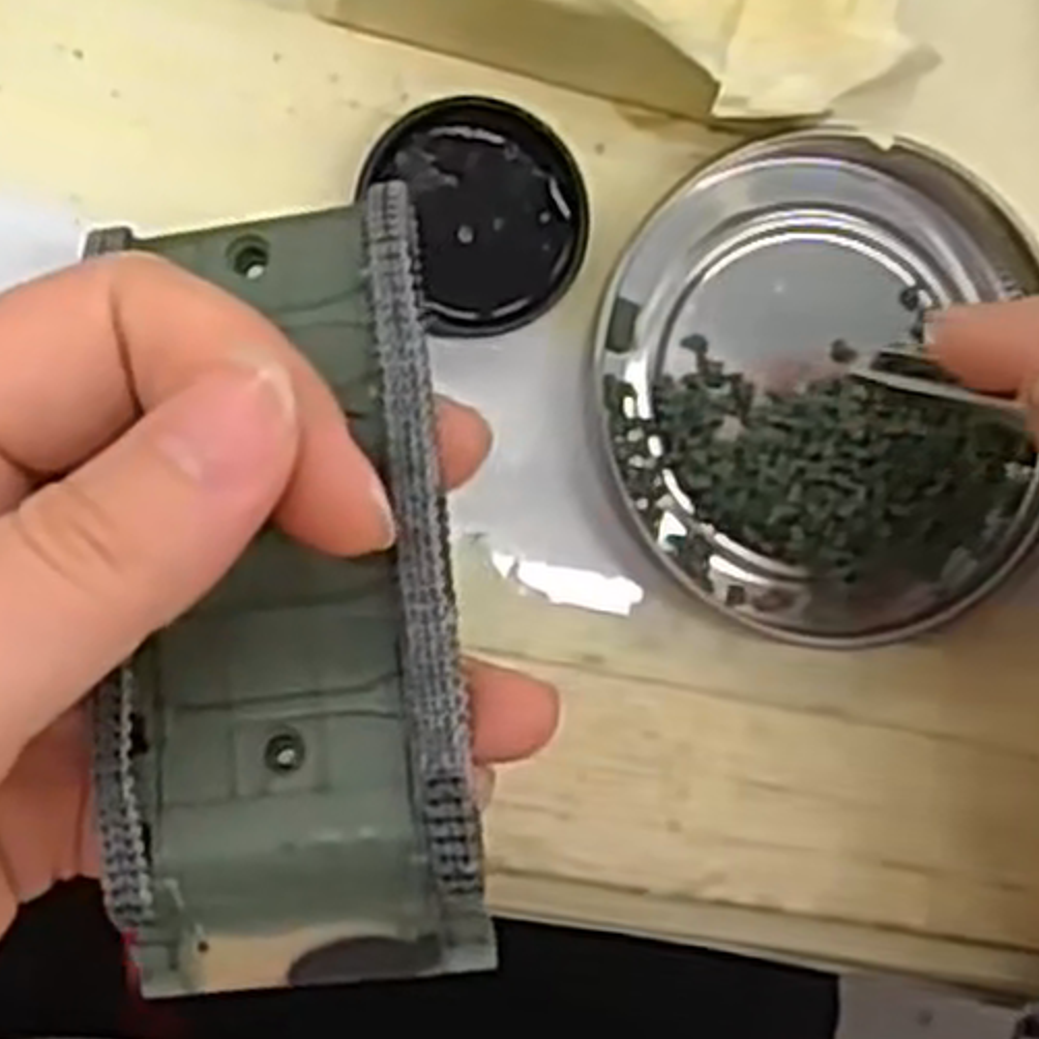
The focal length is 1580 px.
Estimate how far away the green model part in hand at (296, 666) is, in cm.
19.3
